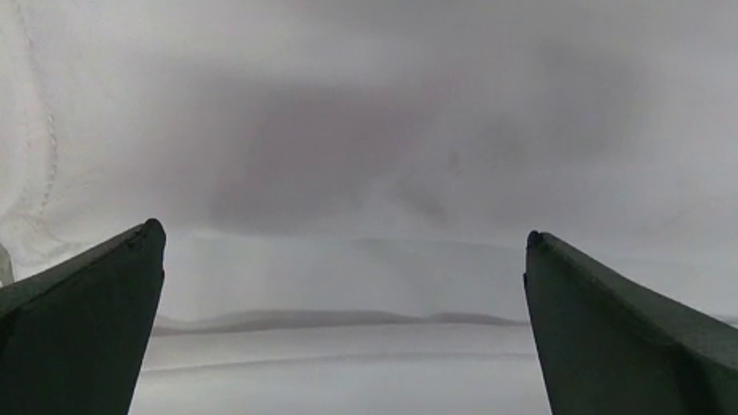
| forward reach from the gripper tips to the white cloth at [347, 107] (inches) | 2 |
